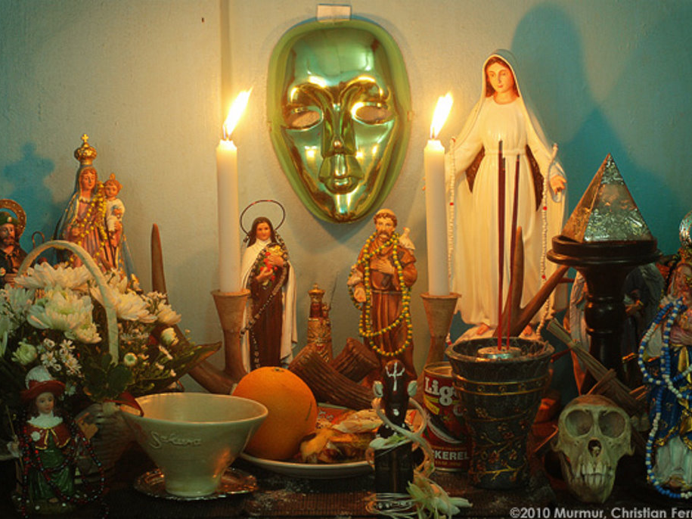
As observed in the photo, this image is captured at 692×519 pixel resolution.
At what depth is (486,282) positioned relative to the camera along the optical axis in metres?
1.66

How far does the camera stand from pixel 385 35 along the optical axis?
175 centimetres

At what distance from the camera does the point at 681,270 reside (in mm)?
1156

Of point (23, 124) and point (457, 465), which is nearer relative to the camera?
point (457, 465)

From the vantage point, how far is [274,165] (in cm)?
181

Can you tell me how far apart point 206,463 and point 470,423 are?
0.35 m

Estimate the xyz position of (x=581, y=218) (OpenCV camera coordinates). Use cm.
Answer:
(33, -6, 127)

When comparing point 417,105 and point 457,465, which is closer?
point 457,465

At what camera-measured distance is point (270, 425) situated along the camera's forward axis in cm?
126

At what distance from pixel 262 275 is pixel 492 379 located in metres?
0.59

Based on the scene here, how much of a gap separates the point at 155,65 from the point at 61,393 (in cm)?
84

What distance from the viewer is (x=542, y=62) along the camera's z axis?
175 centimetres

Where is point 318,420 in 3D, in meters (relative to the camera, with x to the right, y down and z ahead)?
(-0.04, 0.25, 1.42)

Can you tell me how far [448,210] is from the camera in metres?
1.71

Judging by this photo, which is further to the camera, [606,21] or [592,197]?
[606,21]

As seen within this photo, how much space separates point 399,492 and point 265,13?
3.42 feet

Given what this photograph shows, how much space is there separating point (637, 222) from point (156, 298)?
0.70m

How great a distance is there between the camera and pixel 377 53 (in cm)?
174

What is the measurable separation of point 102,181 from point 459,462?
3.07ft

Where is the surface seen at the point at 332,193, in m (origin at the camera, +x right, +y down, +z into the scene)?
(-0.03, -0.13, 1.75)

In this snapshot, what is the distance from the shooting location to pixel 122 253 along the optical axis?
1680mm
